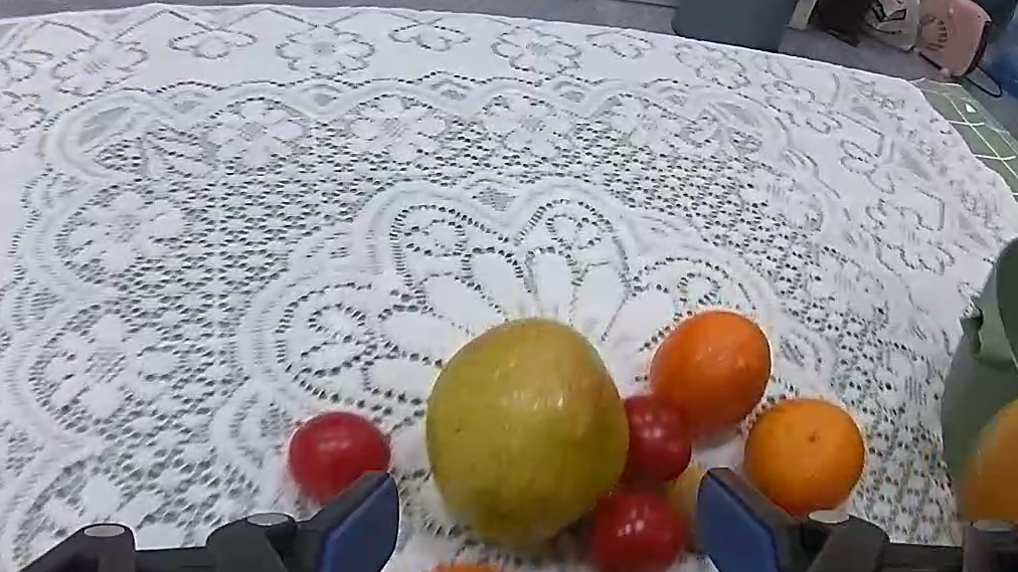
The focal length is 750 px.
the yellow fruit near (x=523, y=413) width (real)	0.060 meters
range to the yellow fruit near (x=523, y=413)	0.205 meters
